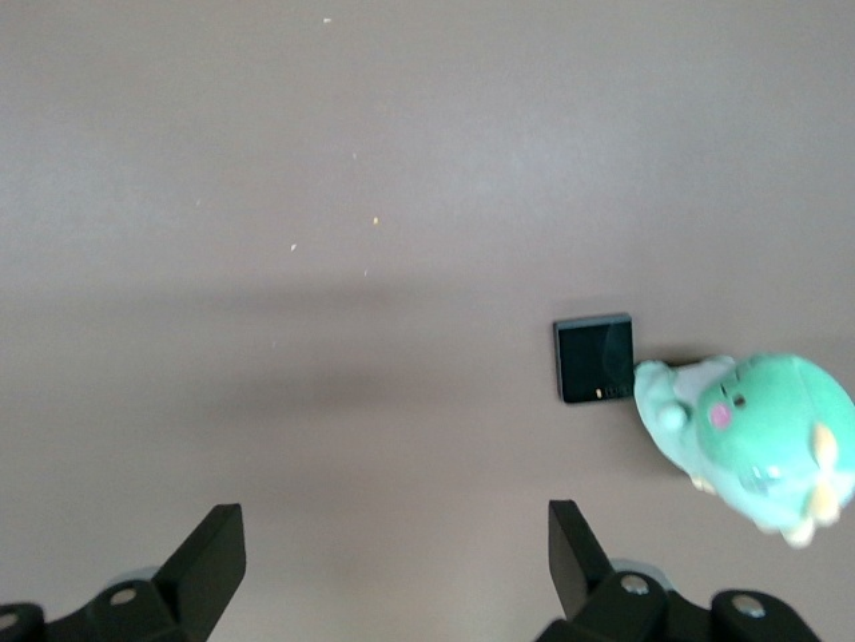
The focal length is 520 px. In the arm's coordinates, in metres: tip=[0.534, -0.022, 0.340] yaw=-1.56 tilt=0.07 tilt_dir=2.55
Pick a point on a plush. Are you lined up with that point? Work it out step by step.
Plush: at (758, 428)
Spot straight below the gripper: (430, 322)
Error right in the picture: about 0.224 m
Error up in the picture: about -0.044 m
Picture right, in the arm's axes = (cos(yaw), sin(yaw)) = (cos(-1.56), sin(-1.56)) = (0.011, -1.000)
Picture up, in the arm's axes = (-sin(yaw), cos(yaw)) = (1.000, 0.011)
Move = error right * picture right + error up * picture up = 0.224 * (0.011, -1.000) + (-0.044) * (1.000, 0.011) = (-0.042, -0.224) m
Goal = tip + move = (0.534, -0.022) + (-0.042, -0.224) = (0.492, -0.246) m
Distance to move = sqrt((-0.042)^2 + (-0.224)^2) = 0.228 m
Lined up (within 0.02 m)? 0.228 >= 0.02, so no
